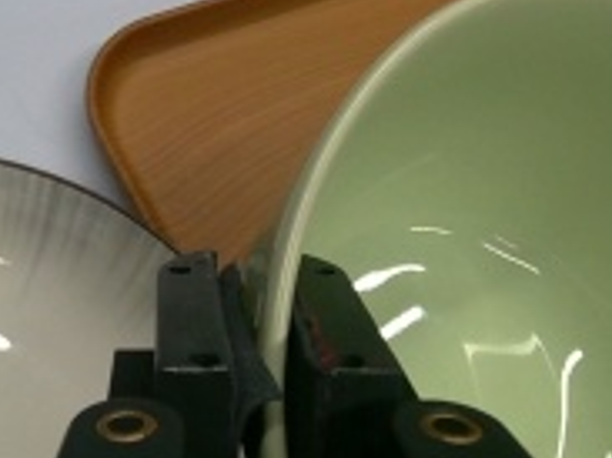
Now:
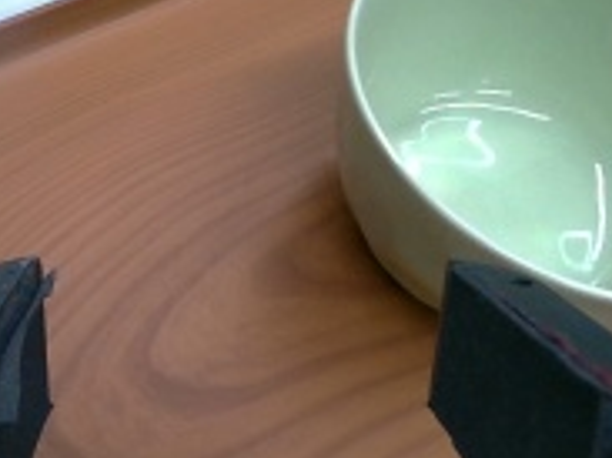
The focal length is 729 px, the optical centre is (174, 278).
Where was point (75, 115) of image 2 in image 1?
[293, 91]
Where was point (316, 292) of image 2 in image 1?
hidden
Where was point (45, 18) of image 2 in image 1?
out of view
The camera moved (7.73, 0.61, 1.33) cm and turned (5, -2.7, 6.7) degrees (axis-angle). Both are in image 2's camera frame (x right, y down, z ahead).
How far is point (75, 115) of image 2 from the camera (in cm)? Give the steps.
Same point in image 1: (293, 91)
Lens distortion: small
Without the rotation = (293, 91) rotated by (-5, 2.7, -6.7) degrees = (307, 142)
Shift in x = 307 - 75 = 232 px
Pixels from centre = 307 - 174 = 133 px
Depth = (focal length * move right - pixels from centre * move ahead) / shift = (729 * 7.73 - 133 * 1.33) / 232 = (5635.17 - 176.89) / 232 = 5458.28 / 232 = 23.5 cm
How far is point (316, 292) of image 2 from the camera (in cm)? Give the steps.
Same point in image 1: hidden, so can't triangulate
Depth: about 21.4 cm
